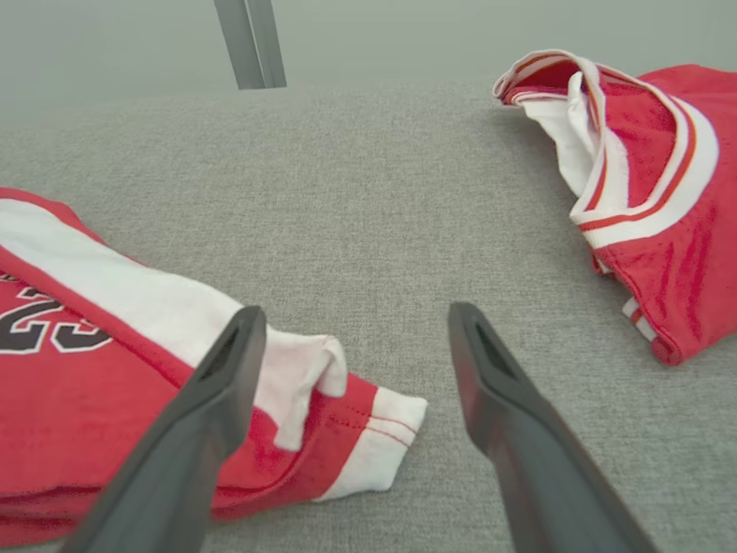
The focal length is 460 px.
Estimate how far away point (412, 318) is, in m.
0.189
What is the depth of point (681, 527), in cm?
13.2
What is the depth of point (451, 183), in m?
0.248
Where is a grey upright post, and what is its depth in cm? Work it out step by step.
Position in the image: (241, 11)
Edge pixels: (218, 21), (273, 11)
Span in the image = √((273 - 218)² + (21 - 11)²) = 56 px
True span ≈ 7.8 cm
Distance = focal length × true span / span in the image = 460 × 7.8 / 56 = 64.1 cm
